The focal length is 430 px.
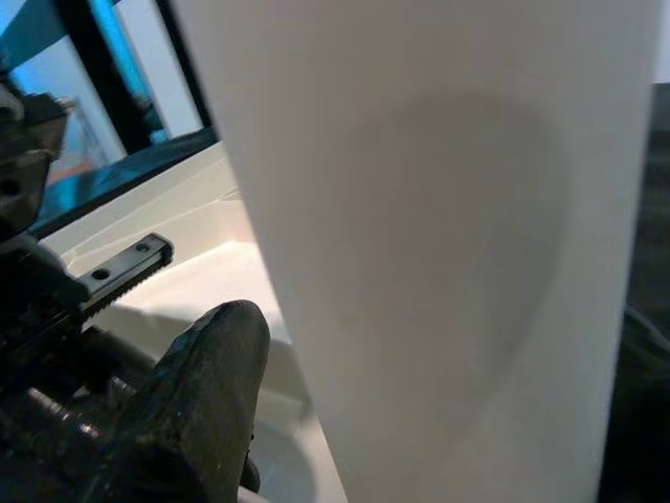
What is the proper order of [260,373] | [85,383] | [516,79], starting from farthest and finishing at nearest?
[85,383] → [260,373] → [516,79]

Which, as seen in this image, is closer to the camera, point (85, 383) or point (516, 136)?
point (516, 136)

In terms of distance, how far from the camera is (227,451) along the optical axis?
0.065 m

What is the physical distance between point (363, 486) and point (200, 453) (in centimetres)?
3.3

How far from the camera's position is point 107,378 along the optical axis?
0.121 meters

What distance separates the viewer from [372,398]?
6.4cm

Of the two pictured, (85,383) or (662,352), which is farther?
(85,383)

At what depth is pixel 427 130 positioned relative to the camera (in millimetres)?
51

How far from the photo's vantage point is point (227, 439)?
0.066 metres

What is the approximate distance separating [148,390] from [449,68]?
0.060 m

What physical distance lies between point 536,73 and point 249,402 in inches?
2.61

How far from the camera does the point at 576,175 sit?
5.6cm

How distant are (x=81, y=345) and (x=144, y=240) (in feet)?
0.189

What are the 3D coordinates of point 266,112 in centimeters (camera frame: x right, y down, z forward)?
(-0.9, -1.7, 5.4)

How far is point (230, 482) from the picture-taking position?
0.066 m

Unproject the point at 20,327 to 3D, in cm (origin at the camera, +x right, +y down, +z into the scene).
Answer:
(-8.8, 2.3, 11.8)

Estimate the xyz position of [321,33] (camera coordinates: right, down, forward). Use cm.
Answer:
(-0.1, -2.3, 4.7)

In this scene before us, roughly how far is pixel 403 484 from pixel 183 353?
42 mm

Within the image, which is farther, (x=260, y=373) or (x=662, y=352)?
(x=260, y=373)

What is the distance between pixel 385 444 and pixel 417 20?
0.197 ft

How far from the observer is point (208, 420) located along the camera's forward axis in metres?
0.062

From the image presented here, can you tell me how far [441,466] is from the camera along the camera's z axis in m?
0.065

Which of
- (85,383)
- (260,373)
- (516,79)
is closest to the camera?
(516,79)
